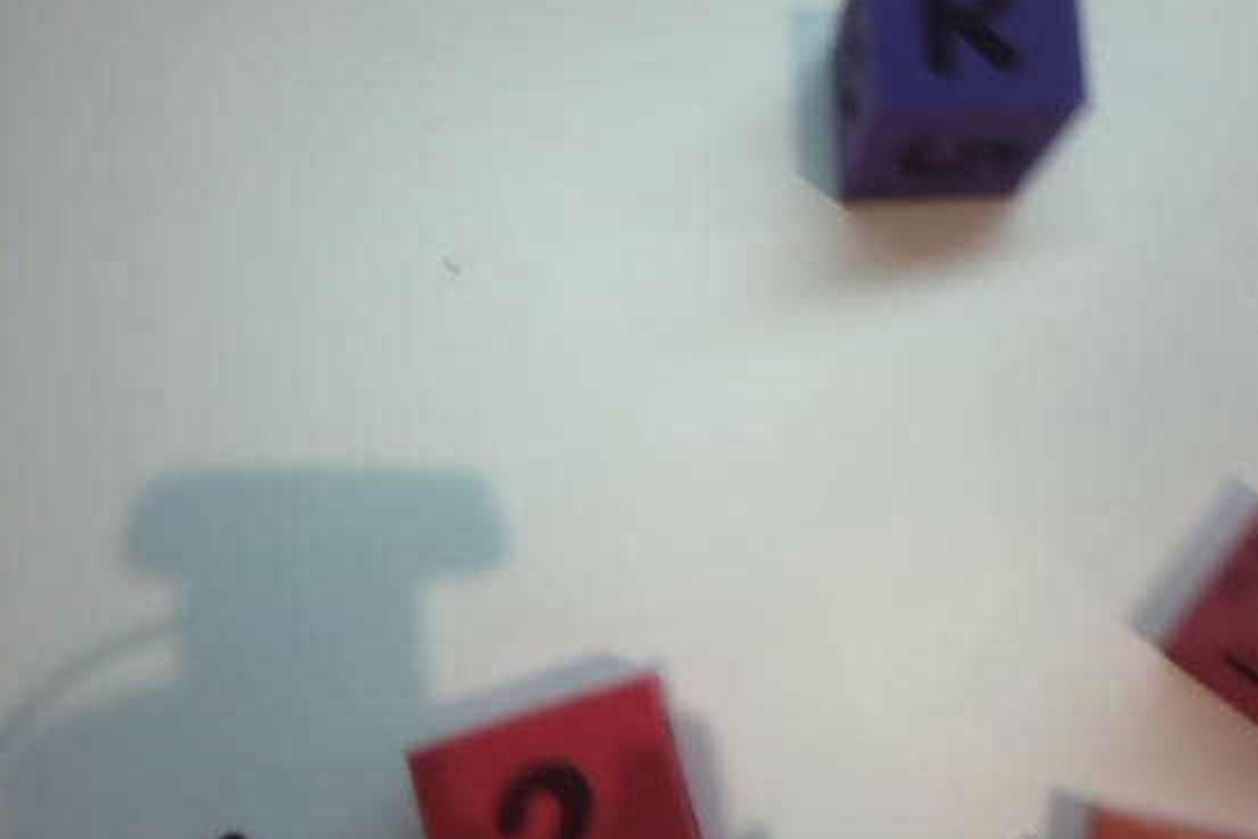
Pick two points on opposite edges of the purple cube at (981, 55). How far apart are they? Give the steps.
Physical size ≈ 6.2 cm
Opposite edges: (834, 61), (1082, 52)
Size in pixels = √((1082 - 834)² + (61 - 52)²) = 248 px
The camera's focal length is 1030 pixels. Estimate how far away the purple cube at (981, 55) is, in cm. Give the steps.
Depth = focal length × physical size / size in pixels = 1030 × 6.2 / 248 = 25.8 cm
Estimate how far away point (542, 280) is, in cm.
27.6
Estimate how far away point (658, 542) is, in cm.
26.6
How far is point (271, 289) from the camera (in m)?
0.272
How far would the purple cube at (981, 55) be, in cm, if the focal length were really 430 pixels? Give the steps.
Depth = focal length × physical size / size in pixels = 430 × 6.2 / 248 = 10.8 cm
